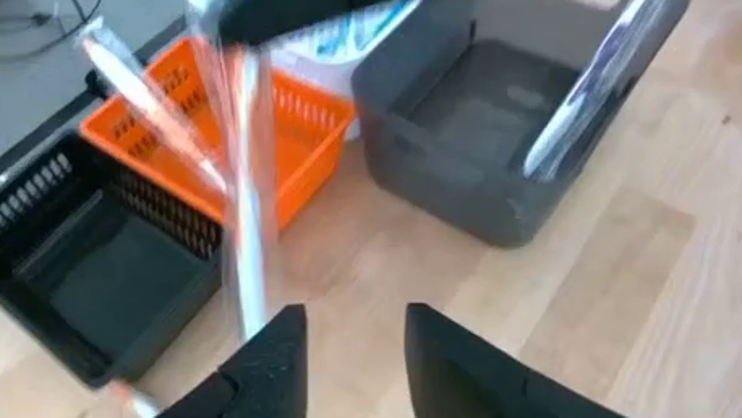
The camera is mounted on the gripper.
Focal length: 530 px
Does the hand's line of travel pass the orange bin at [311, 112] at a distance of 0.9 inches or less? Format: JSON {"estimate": true}
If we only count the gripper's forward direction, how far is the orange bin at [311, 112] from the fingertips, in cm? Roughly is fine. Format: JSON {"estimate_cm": 26}
